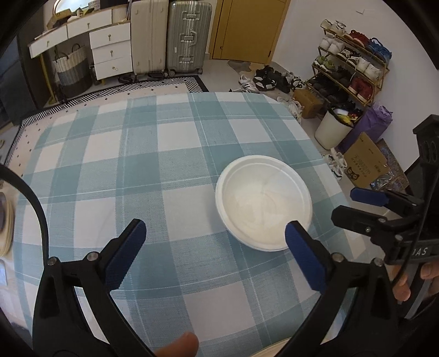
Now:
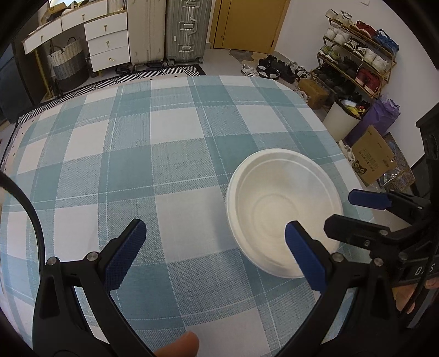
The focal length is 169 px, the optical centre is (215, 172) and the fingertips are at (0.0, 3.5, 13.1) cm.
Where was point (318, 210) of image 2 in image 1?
[291, 204]
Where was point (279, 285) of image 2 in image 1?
[261, 263]
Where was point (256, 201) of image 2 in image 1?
[240, 195]
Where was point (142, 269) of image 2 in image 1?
[150, 247]
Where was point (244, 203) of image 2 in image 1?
[230, 195]
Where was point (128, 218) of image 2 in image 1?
[140, 207]
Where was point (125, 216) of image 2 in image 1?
[137, 206]
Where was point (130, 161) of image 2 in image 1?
[141, 164]
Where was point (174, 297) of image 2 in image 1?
[175, 269]
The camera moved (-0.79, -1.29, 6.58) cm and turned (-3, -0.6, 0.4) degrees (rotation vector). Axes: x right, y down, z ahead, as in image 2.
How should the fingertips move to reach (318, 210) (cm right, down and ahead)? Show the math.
Same point in image 1: (291, 204)
Lens distortion: too large to triangulate
Depth ≈ 19.7 cm
Right of the camera ≈ 14.1 cm
Down from the camera ≈ 5.2 cm
From the fingertips = (right, down, depth) - fingertips = (14.1, 5.2, 19.7) - (0.0, 3.5, 13.1) = (14.1, 1.7, 6.6) cm
Between the fingers? no
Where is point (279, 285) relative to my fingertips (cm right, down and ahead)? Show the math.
Same point in image 1: (261, 263)
Lens distortion: too large to triangulate
Depth ≈ 16.6 cm
Right of the camera ≈ 8.0 cm
Down from the camera ≈ 14.2 cm
From the fingertips = (right, down, depth) - fingertips = (8.0, 14.2, 16.6) - (0.0, 3.5, 13.1) = (8.0, 10.7, 3.5) cm
Between the fingers? no
